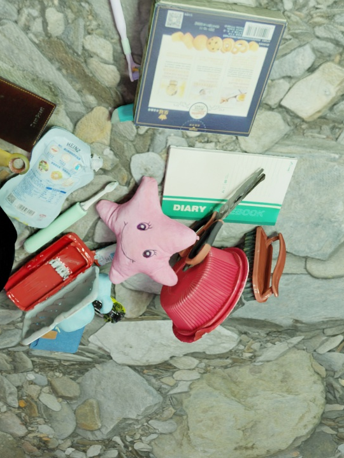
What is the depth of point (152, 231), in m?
0.960
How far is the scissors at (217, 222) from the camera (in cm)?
97.9
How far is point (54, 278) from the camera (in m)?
1.044
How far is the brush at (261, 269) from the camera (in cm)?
101.9
